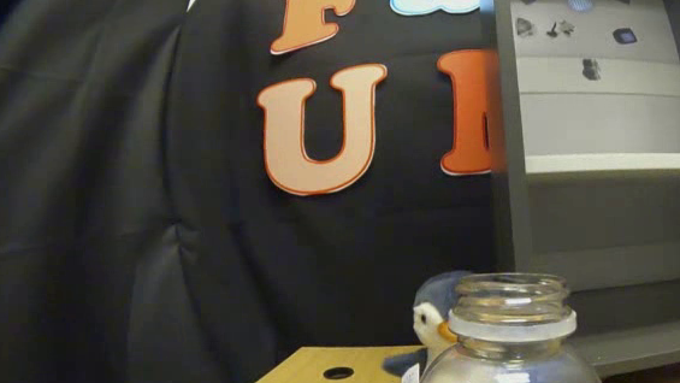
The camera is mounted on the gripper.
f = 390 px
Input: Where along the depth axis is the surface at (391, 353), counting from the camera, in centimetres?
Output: Roughly 73.3 centimetres
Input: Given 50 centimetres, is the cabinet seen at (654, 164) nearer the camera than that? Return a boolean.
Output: True
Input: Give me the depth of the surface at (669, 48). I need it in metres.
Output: Roughly 0.491 metres
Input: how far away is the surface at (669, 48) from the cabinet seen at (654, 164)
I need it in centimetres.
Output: Roughly 49.6 centimetres
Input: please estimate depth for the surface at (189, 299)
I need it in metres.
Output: Roughly 0.898 metres
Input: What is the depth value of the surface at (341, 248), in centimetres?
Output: Roughly 85.4 centimetres
